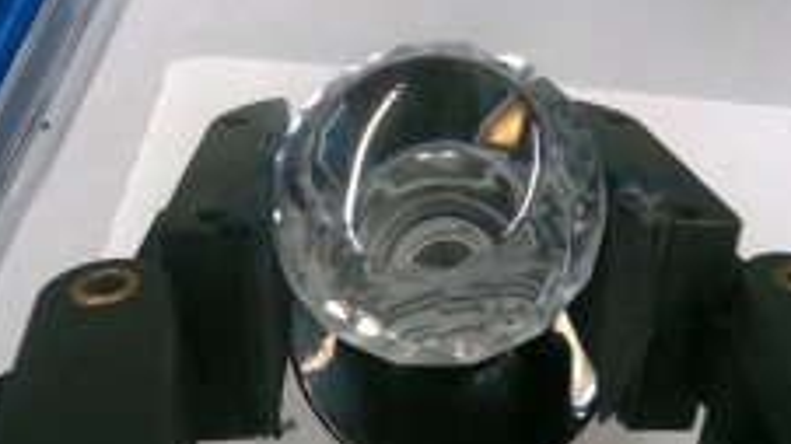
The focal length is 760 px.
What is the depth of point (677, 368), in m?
0.09
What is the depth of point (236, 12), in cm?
16.6
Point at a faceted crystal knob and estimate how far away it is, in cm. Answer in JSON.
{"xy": [439, 201], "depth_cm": 9.8}
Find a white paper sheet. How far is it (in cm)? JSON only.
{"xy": [761, 180], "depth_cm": 13.9}
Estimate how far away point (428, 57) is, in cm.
10.0
